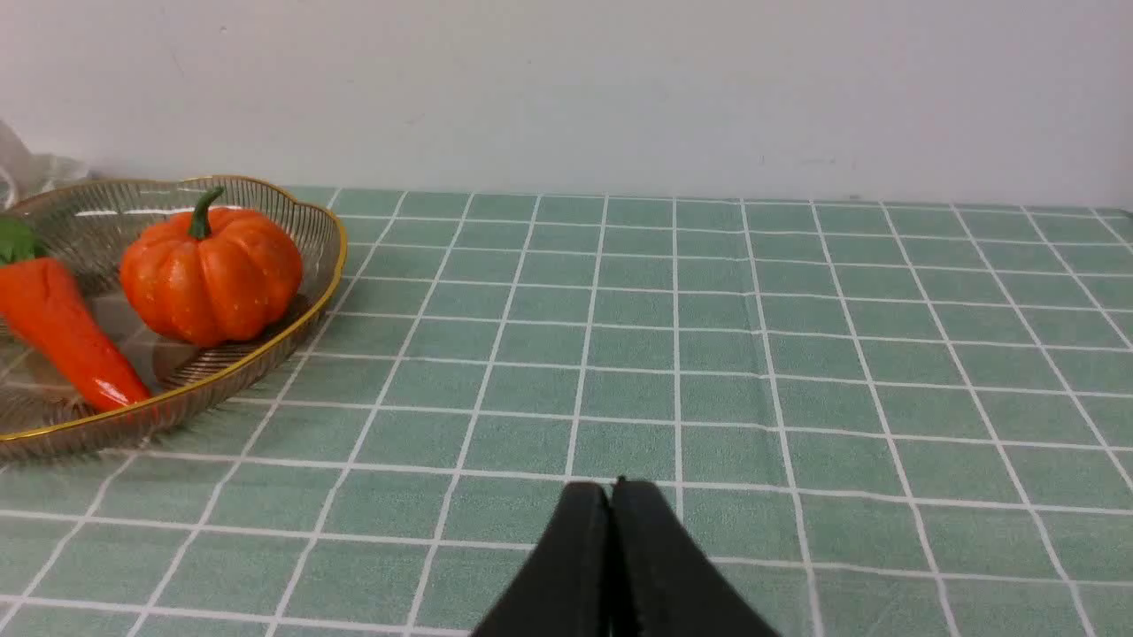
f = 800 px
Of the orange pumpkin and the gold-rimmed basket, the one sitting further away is the gold-rimmed basket.
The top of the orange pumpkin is six centimetres above the table.
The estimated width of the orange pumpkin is eight centimetres.
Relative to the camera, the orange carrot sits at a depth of thirty-nine centimetres.
